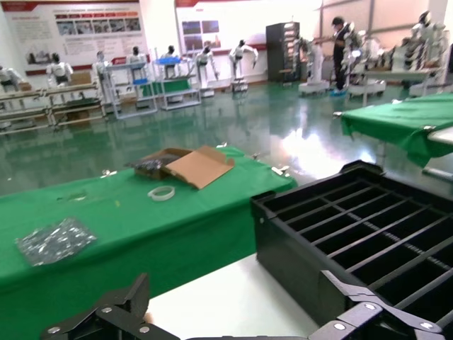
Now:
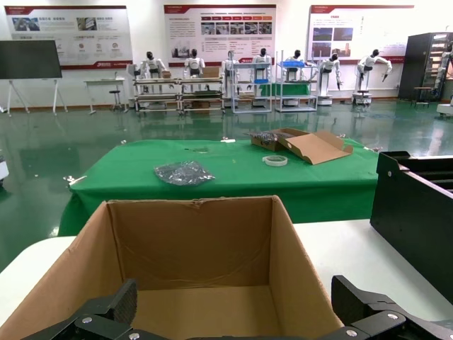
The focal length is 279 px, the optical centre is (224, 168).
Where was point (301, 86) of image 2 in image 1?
[181, 81]
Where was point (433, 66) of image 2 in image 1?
[289, 51]
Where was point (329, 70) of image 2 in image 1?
[205, 62]
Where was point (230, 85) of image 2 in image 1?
[107, 89]
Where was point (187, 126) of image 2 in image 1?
[67, 142]
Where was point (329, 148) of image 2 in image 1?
[213, 165]
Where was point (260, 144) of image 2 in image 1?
[144, 174]
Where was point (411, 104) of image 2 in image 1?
[279, 85]
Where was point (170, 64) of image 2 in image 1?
[27, 73]
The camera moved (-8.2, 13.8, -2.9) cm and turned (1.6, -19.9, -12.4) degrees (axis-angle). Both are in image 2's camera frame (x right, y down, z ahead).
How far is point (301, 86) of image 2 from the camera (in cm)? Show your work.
Same point in image 1: (181, 81)
Lens distortion: small
With the camera's turn undone = (181, 81) rotated by (-1.6, 19.9, 12.4) degrees = (297, 91)
Parallax in y = 91 - 86 = 5 px, too small to triangulate
Estimated depth ~ 611.5 cm
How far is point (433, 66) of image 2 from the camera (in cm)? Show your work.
Same point in image 1: (289, 51)
Lens distortion: small
With the camera's turn undone = (289, 51) rotated by (-1.6, 19.9, 12.4) degrees = (432, 71)
Parallax in y = 71 - 66 = 5 px, too small to triangulate
Estimated depth ~ 623.8 cm
